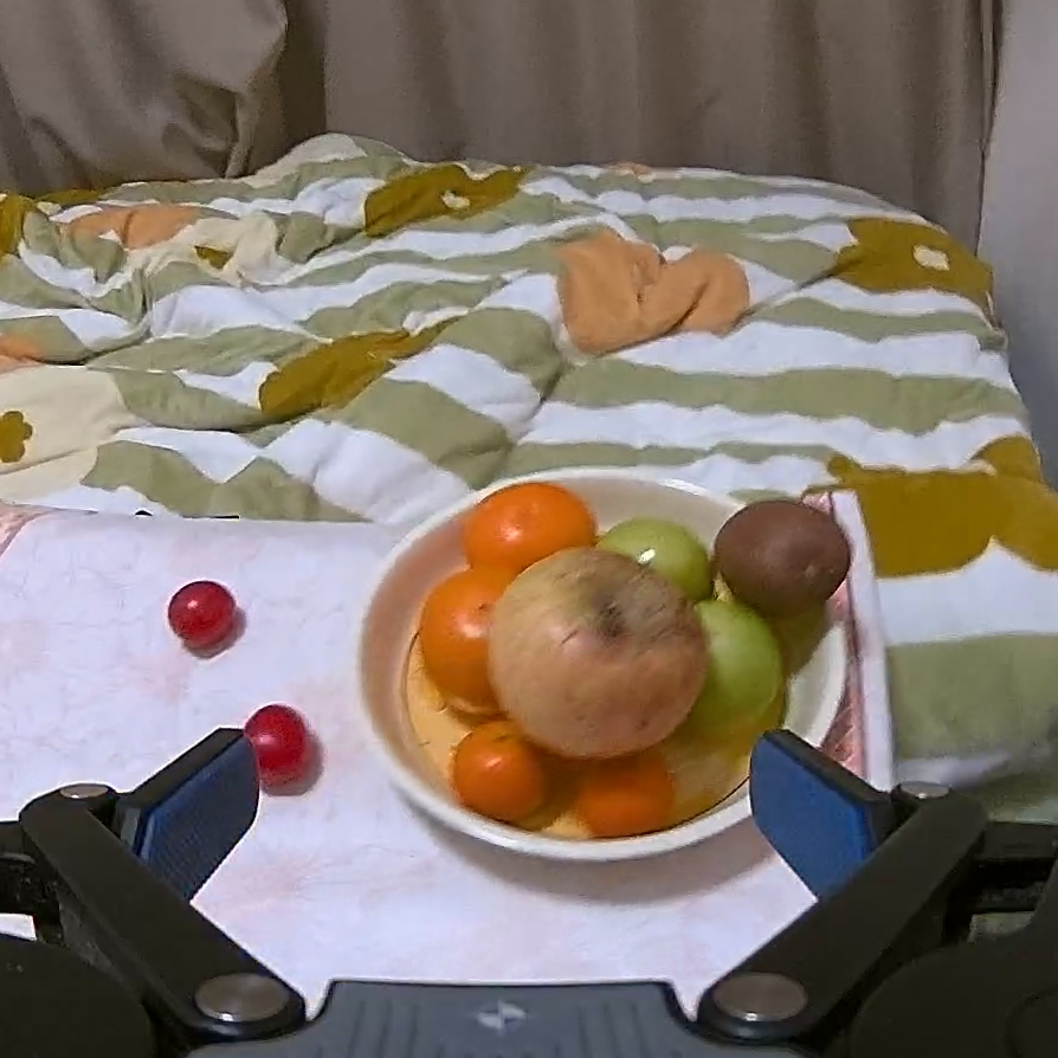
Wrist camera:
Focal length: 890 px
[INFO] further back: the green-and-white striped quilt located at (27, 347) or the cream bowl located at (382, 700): The green-and-white striped quilt
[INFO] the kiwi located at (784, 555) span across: 1.9 in
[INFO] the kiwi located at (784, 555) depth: 12.8 in
